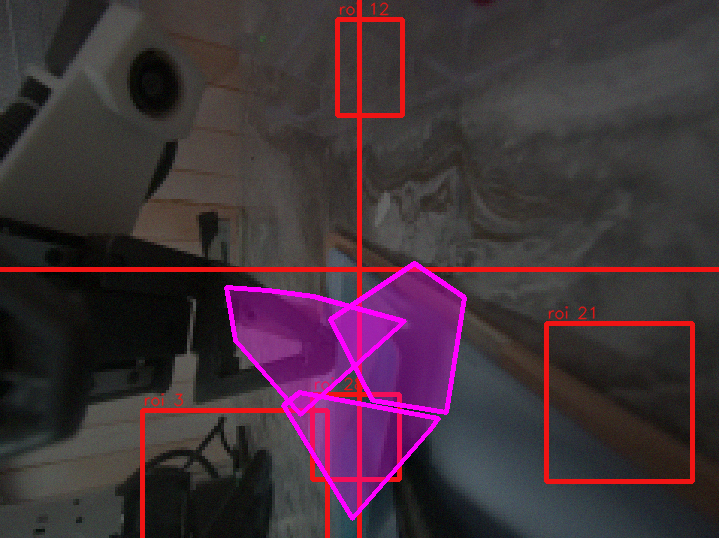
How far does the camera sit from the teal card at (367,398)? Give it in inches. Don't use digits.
four inches

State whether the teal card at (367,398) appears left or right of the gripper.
right

